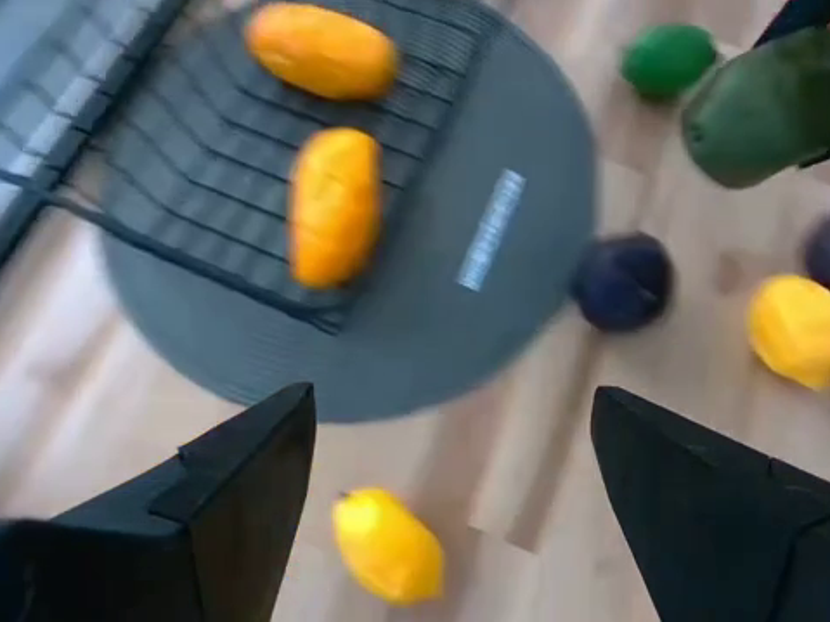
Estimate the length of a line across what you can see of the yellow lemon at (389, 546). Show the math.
Actual size ≈ 4.7 cm
Opposite edges: (355, 580), (418, 518)
Size in the image = √((418 − 355)² + (580 − 518)²) = 88 px
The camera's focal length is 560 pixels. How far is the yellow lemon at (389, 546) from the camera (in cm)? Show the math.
Depth = focal length × actual size / size in the image = 560 × 4.7 / 88 = 29.9 cm
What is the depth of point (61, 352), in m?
0.375
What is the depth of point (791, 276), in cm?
38.6
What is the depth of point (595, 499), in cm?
34.2
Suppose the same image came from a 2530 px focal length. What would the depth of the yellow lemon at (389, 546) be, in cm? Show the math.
Depth = focal length × actual size / size in the image = 2530 × 4.7 / 88 = 135.1 cm
